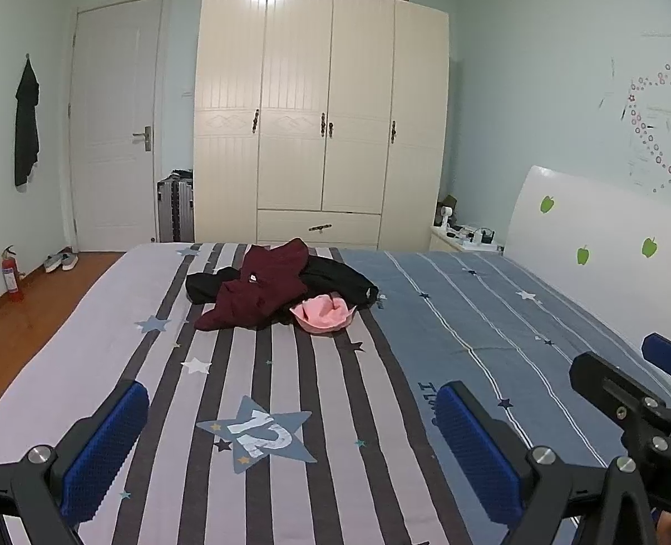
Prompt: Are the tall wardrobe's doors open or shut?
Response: Shut

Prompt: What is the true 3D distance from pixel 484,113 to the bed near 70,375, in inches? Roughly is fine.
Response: approx. 106 inches

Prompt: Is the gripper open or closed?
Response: Open

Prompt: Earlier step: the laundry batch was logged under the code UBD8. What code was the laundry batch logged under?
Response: UBD8

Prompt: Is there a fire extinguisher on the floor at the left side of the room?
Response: Yes

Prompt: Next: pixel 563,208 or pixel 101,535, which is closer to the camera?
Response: pixel 101,535

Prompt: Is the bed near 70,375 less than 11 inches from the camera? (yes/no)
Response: no

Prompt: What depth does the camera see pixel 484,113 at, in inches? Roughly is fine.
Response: approx. 84 inches

